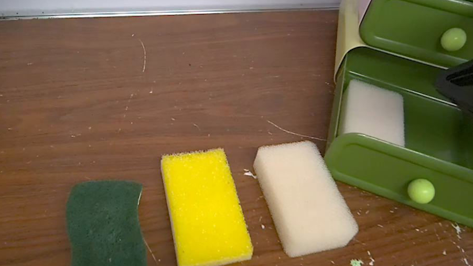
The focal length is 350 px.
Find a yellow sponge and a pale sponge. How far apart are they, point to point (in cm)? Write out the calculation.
Yellow sponge: at (205, 213), depth ≈ 34.1 cm
Pale sponge: at (314, 222), depth ≈ 34.4 cm
Gap in the image plane ≈ 10.6 cm
Depth gap = 34.4 - 34.1 = 0.3 cm
Total distance = sqrt(gap in the image plane^2 + depth gap^2) = sqrt(10.6^2 + 0.3^2) = 10.6 cm
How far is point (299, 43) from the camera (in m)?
0.566
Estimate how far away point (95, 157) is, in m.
0.390
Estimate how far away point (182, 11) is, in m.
0.589
